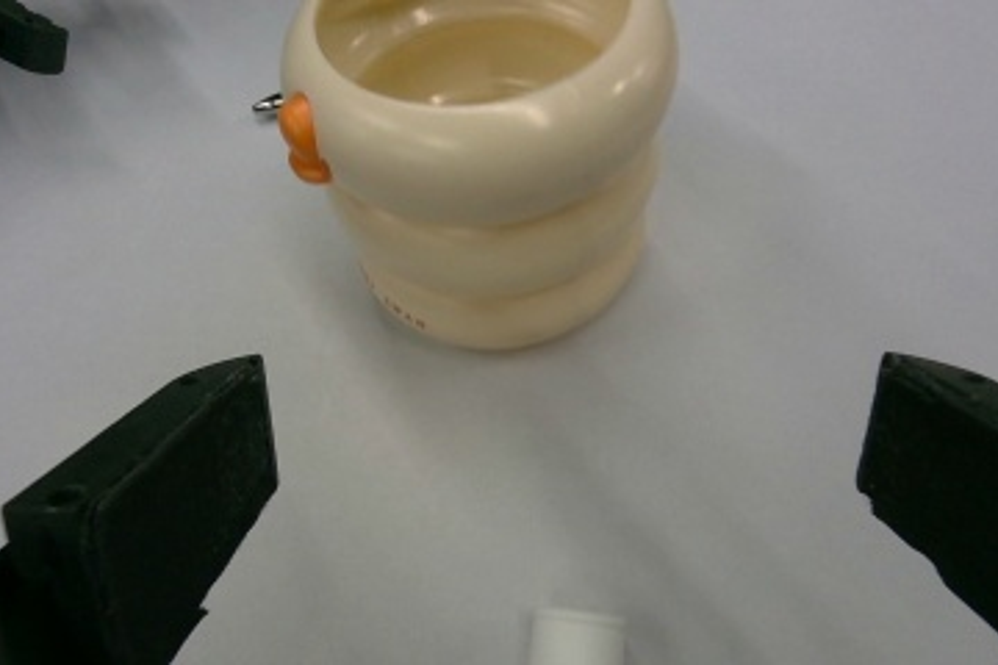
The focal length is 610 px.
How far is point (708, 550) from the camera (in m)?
0.17
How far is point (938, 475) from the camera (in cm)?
7.7
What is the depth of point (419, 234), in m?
0.15
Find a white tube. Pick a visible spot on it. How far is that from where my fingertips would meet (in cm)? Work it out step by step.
Where the fingertips would meet: pixel (556, 367), depth ≈ 11.2 cm
White tube: pixel (580, 633), depth ≈ 16.5 cm
Forward = object depth - fingertip depth = 16.5 - 11.2 = 5.3 cm
Right of the fingertips ≈ 1.1 cm
Down from the fingertips ≈ 7.6 cm
Distance = √(forward² + right² + down²) = √(5.3² + 1.1² + 7.6²) = 9.3 cm
